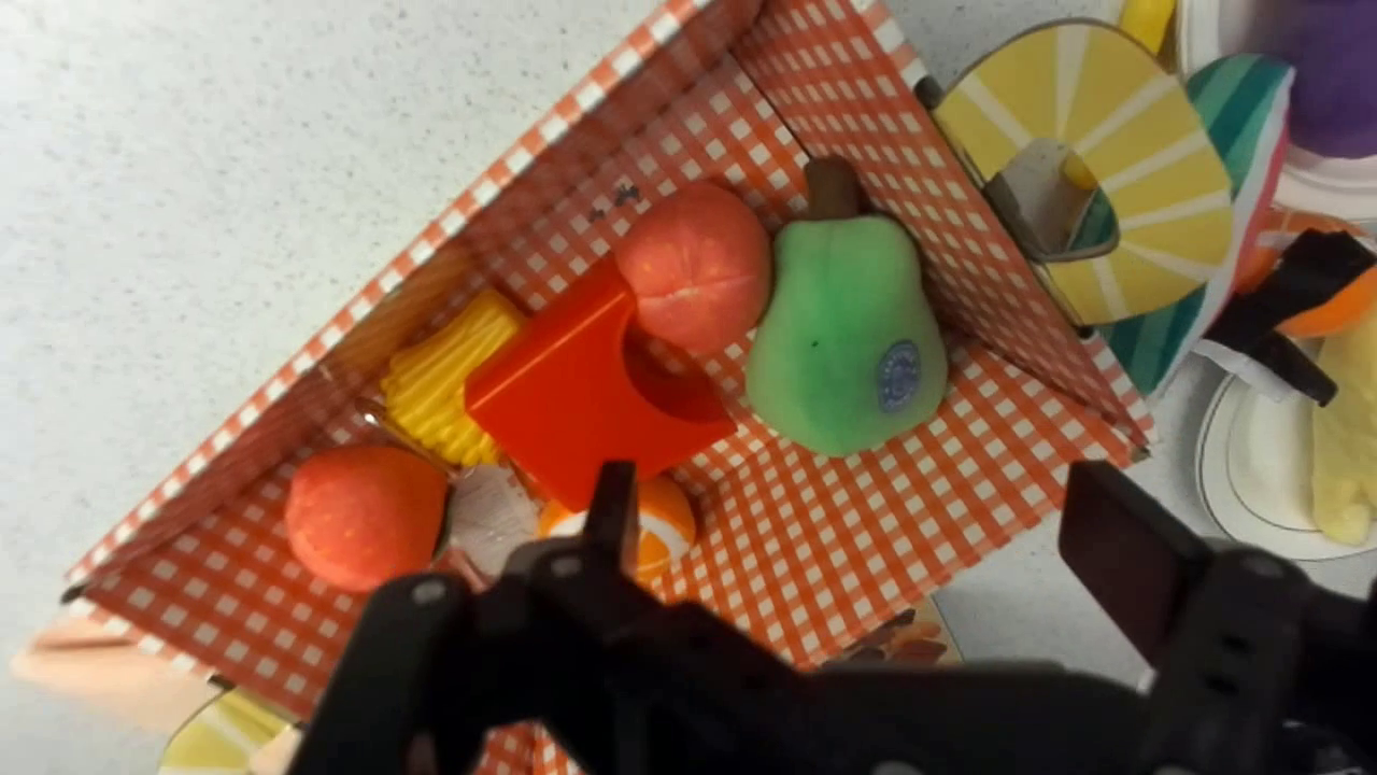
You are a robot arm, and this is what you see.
Q: Width of the green toy near 848,353 greater than 2 centimeters?
A: yep
